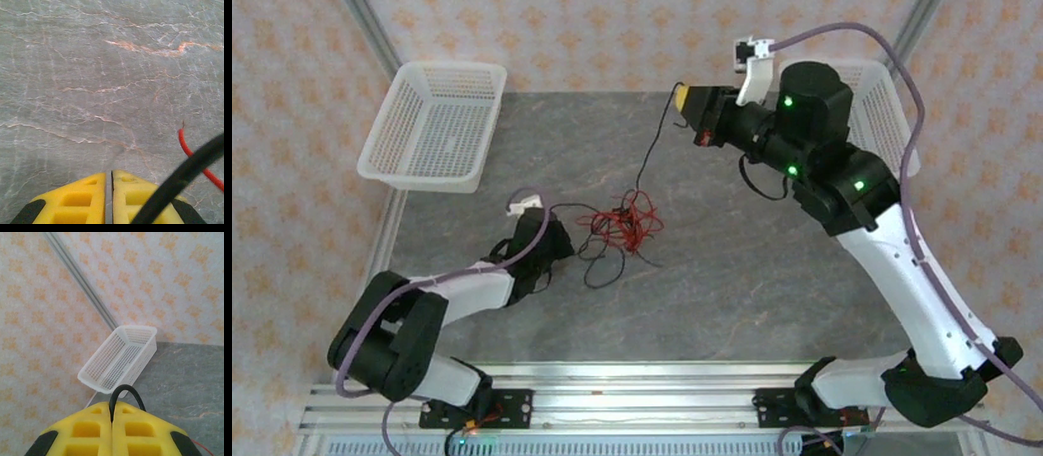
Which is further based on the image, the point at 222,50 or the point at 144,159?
the point at 222,50

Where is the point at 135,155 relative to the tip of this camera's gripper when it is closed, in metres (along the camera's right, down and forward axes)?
(0.021, 0.001, 0.059)

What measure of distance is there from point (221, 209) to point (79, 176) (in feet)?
0.447

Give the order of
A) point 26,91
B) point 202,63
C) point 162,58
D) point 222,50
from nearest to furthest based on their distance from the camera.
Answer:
point 26,91
point 162,58
point 202,63
point 222,50

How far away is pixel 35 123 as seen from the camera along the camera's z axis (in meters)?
0.130

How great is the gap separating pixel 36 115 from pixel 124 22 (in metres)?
0.136

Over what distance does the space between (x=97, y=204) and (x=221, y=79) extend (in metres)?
0.232

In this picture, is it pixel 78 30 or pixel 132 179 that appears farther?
pixel 78 30

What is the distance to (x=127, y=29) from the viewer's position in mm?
195

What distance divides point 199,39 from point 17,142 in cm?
24.2

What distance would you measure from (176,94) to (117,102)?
0.070m

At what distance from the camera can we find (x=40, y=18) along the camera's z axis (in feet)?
0.518

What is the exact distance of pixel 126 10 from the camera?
204 millimetres

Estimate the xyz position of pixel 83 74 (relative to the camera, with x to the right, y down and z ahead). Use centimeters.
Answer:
(-2.4, -3.2, 15.7)

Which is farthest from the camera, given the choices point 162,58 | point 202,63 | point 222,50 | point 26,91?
point 222,50

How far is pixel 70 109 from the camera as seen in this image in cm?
14.3

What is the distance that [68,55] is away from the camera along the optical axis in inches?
6.19

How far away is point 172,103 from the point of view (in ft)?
0.612

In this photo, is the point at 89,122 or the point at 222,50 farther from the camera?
the point at 222,50

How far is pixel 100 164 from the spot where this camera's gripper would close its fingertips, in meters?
0.046

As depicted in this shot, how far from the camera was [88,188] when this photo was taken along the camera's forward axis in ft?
0.237

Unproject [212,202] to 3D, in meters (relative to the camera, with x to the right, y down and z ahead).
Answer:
(0.091, 0.083, 0.168)

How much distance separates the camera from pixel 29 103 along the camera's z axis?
0.132 metres

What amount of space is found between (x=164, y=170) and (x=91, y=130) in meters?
0.073

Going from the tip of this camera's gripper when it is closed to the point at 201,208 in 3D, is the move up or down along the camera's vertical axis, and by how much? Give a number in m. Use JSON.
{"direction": "down", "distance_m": 0.050}

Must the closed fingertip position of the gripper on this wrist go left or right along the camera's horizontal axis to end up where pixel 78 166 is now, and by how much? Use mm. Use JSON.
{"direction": "left", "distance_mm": 23}

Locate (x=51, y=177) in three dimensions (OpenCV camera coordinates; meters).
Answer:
(-0.041, 0.045, 0.123)
